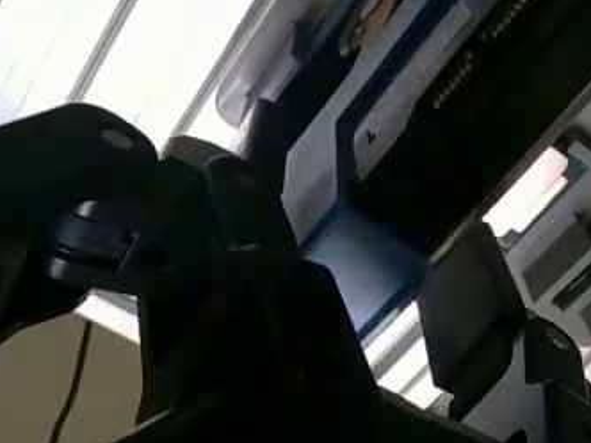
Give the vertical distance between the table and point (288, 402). roughly 197 mm
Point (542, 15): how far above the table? roughly 147 mm
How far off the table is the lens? roughly 252 mm
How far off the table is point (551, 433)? roughly 190 mm
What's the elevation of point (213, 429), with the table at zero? roughly 198 mm
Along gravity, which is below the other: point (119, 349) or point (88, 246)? point (119, 349)
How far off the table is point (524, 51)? roughly 147 mm
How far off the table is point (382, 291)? roughly 153 mm
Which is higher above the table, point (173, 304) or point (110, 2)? point (173, 304)
